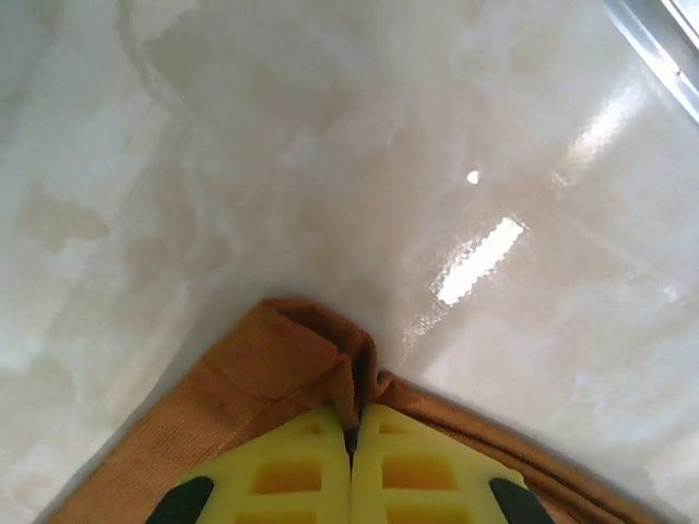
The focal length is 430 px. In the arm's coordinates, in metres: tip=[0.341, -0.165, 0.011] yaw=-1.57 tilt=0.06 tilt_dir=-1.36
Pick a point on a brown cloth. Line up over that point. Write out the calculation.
Brown cloth: pixel (295, 357)
Where the gripper would land: (351, 414)
Gap right in the picture ~ -0.012 m
Gap up in the picture ~ 0.019 m
Picture right, in the arm's axes = (cos(yaw), sin(yaw)) = (cos(-1.57), sin(-1.57)) = (0.001, -1.000)
Picture up, in the arm's axes = (-sin(yaw), cos(yaw)) = (1.000, 0.001)
Move = gap right * picture right + gap up * picture up = -0.012 * (0.001, -1.000) + 0.019 * (1.000, 0.001) = (0.019, 0.012) m
Target = tip + move = (0.341, -0.165) + (0.019, 0.012) = (0.360, -0.153) m
Distance to move = sqrt(0.019**2 + 0.012**2) = 0.022 m
Lined up before moving (within 0.02 m)? 0.022 >= 0.02, so no
